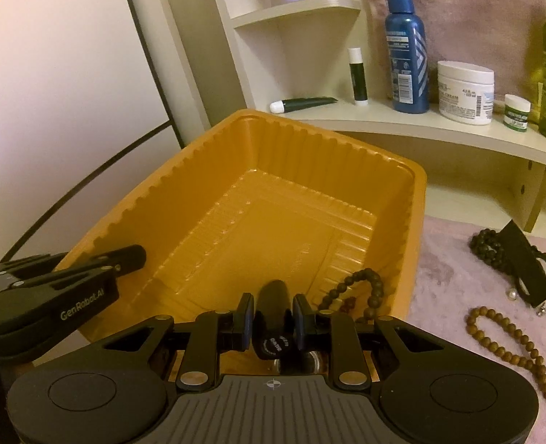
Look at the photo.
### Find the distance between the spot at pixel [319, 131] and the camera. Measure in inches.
Around 10.6 in.

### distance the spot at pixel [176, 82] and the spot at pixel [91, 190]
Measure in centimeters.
Somewhere around 22.9 cm.

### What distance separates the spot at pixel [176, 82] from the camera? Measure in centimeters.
39.8 cm or so.

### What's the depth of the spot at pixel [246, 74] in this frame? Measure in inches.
Approximately 11.0 in.

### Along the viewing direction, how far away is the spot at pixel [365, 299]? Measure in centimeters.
It's roughly 18.0 cm from the lens.

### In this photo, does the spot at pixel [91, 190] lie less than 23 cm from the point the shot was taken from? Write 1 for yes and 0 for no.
0

